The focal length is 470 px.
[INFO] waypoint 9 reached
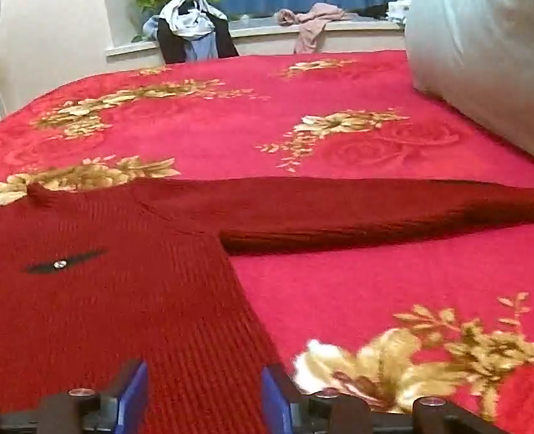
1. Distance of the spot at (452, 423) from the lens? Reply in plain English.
Looks like 0.082 m.
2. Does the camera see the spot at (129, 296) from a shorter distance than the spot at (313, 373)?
No
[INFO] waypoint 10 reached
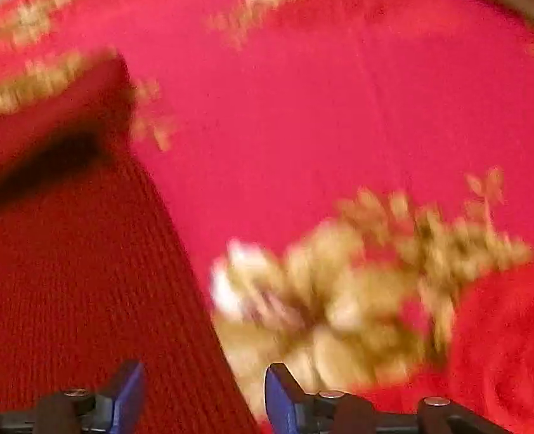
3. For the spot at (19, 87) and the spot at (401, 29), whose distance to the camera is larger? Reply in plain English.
It's the spot at (19, 87).
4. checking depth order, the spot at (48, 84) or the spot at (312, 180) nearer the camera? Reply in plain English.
The spot at (312, 180), by the look of it.
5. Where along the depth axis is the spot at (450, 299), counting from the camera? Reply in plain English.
Close to 0.253 m.
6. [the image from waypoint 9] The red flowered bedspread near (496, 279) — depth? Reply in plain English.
Approximately 0.400 m.
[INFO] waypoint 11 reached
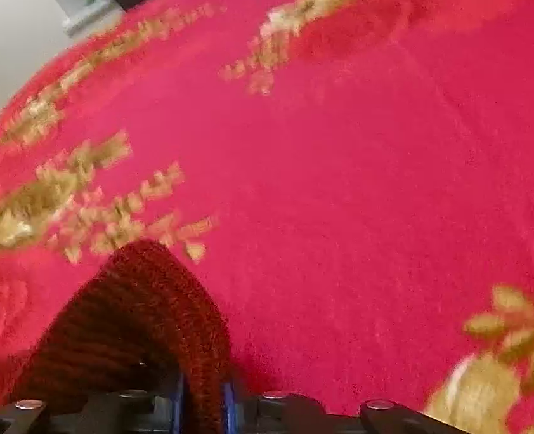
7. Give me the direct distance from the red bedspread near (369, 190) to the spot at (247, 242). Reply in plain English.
~0.082 m
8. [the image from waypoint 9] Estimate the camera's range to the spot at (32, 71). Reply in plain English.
Estimated at 2.066 m.
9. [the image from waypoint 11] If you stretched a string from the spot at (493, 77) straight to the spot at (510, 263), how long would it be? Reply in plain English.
About 0.181 m.
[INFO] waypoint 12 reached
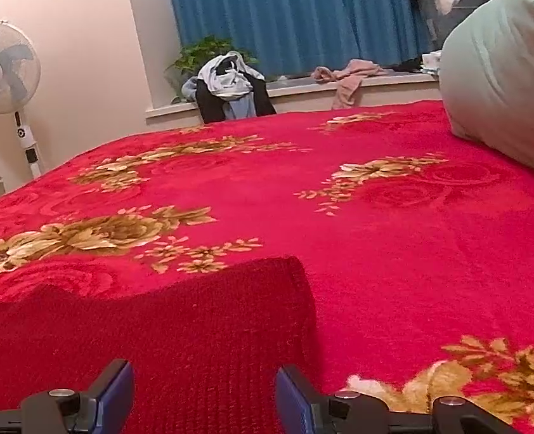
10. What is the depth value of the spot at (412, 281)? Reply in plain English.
It's 0.421 m away.
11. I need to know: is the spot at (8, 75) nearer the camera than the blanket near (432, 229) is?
No
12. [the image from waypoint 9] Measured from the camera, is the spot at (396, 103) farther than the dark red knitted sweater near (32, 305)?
Yes
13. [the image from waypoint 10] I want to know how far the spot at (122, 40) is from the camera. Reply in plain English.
Maybe 0.653 m.
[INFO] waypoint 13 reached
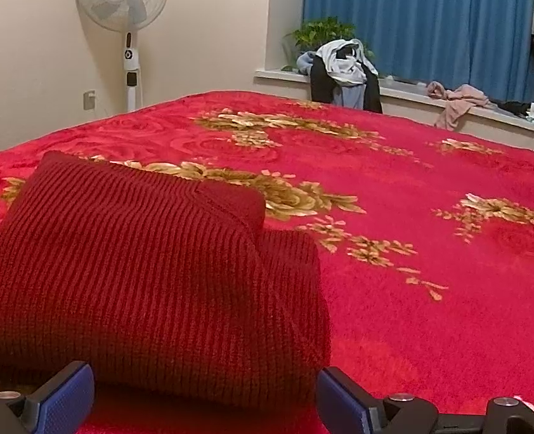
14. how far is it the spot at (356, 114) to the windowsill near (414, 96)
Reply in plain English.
Somewhere around 0.676 m.
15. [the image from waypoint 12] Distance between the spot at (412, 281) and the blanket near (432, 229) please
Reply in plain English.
Just about 0.139 m.
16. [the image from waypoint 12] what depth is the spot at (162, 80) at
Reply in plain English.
Somewhere near 2.358 m.
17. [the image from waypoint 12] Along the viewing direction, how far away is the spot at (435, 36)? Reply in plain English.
Around 2.227 m.
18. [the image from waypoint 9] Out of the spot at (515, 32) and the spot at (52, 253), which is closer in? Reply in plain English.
The spot at (52, 253), I think.
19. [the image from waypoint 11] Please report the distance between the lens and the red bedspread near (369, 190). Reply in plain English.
That's 0.285 m.
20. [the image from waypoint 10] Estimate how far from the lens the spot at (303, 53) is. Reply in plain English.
Its depth is about 0.509 m.
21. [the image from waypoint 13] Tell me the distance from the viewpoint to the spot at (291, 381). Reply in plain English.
It's 0.259 m away.
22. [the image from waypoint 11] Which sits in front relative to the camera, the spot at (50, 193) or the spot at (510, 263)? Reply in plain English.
Pretty sure it's the spot at (510, 263).
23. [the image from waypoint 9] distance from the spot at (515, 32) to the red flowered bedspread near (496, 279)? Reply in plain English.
Roughly 0.406 m.
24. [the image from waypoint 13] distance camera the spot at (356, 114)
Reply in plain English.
1.570 m, roughly.
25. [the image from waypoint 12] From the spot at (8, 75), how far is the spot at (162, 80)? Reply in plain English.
Straight line: 0.789 m.
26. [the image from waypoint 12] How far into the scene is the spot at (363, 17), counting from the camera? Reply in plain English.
2.509 m.
